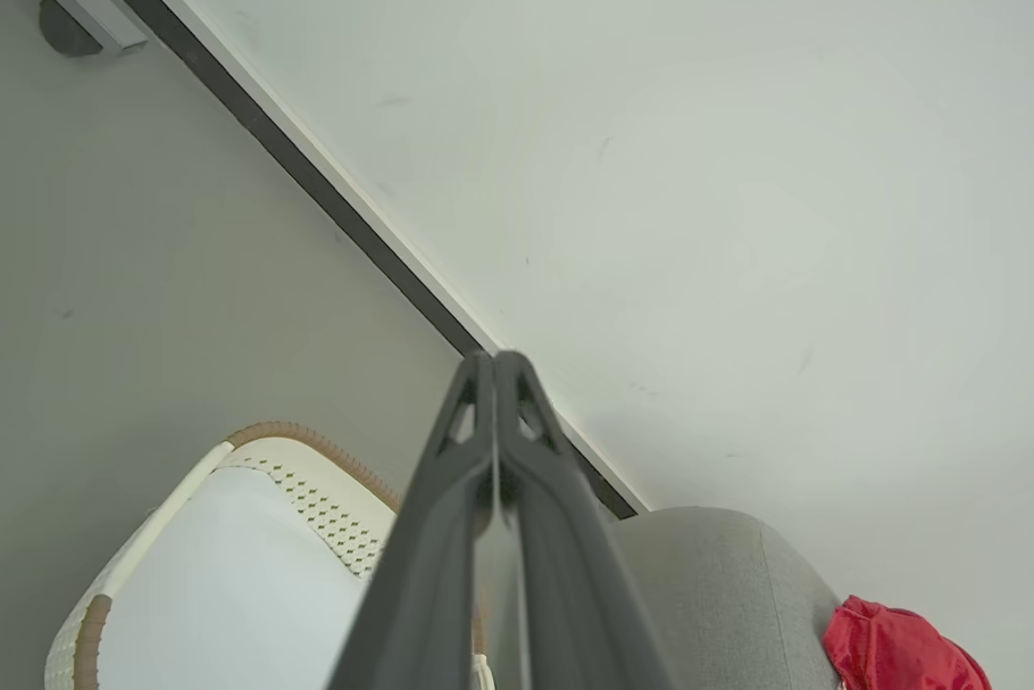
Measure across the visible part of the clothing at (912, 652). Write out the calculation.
True size: about 13.0 cm
Opposite edges: (827, 652), (967, 652)
Apparent size = 967 - 827 = 140 px
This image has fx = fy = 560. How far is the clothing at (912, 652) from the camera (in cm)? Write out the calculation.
Depth = focal length * true size / apparent size = 560 * 13.0 / 140 = 52.0 cm
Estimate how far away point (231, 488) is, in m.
0.445
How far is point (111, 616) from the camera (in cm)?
34.8
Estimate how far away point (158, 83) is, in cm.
68.3
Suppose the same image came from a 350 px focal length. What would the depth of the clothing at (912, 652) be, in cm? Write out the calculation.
Depth = focal length * true size / apparent size = 350 * 13.0 / 140 = 32.5 cm
